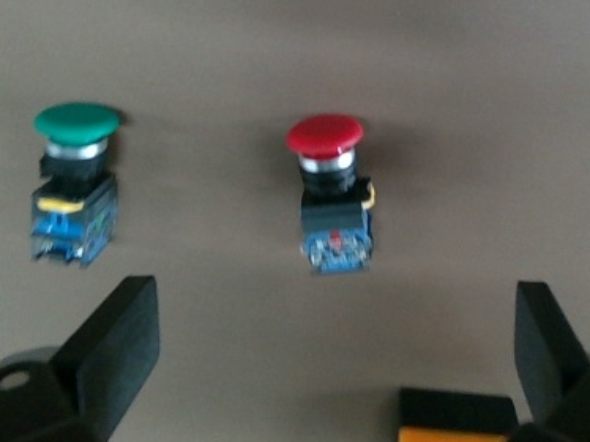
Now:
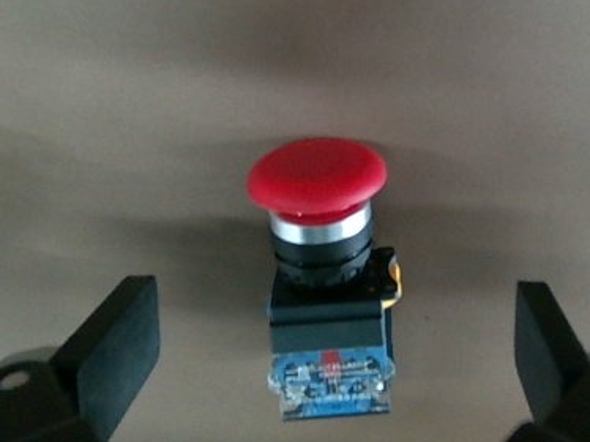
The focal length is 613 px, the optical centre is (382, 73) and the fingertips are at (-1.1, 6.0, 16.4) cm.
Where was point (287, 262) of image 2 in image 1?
[309, 182]
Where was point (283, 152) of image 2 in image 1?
[304, 122]
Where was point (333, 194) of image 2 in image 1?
[333, 144]
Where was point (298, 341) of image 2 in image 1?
[316, 226]
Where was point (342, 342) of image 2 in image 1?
[340, 226]
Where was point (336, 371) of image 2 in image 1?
[338, 244]
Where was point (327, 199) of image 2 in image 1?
[329, 147]
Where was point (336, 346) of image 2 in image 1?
[338, 228]
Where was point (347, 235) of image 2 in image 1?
[342, 167]
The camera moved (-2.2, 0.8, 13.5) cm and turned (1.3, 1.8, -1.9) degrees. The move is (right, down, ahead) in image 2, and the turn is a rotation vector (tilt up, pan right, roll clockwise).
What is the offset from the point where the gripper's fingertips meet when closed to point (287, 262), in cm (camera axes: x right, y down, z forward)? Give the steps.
Match in image 1: (309, 182)
Lens distortion: small
With the camera's turn undone = (309, 182) rotated by (-1.3, -1.8, 1.9) degrees = (285, 194)
Parallax in y = 194 - 262 = -68 px
Pixels from centre = 194 - 73 = 121 px
Depth = (focal length * move down - pixels from centre * move ahead) / parallax = (613 * 0.8 - 121 * 13.5) / (-68) = (490.4 - 1633.5) / (-68) = -1143.1 / (-68) = 16.8 cm
Right of the camera = (x - centre x) * depth / focal length = (287 - 382) * 16.8 / 613 = -2.6 cm
Down from the camera = (y - centre y) * depth / focal length = (262 - 73) * 16.8 / 613 = 5.2 cm
From the fingertips = (right, down, depth) - fingertips = (-2.6, 5.2, 16.8) - (-1.1, 6.0, 16.4) = (-1.5, -0.8, 0.4) cm
Between the fingers? maybe
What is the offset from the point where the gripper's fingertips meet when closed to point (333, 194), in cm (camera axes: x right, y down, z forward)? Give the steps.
Match in image 1: (333, 144)
Lens distortion: small
With the camera's turn undone = (333, 144) rotated by (-1.3, -1.8, 1.9) degrees = (311, 156)
Parallax in y = 156 - 194 = -38 px
Pixels from centre = 156 - 73 = 83 px
Depth = (focal length * move down - pixels from centre * move ahead) / parallax = (613 * 0.8 - 83 * 13.5) / (-38) = (490.4 - 1120.5) / (-38) = -630.1 / (-38) = 16.6 cm
Right of the camera = (x - centre x) * depth / focal length = (333 - 382) * 16.6 / 613 = -1.3 cm
Down from the camera = (y - centre y) * depth / focal length = (194 - 73) * 16.6 / 613 = 3.3 cm
From the fingertips = (right, down, depth) - fingertips = (-1.3, 3.3, 16.6) - (-1.1, 6.0, 16.4) = (-0.2, -2.7, 0.2) cm
Between the fingers? no
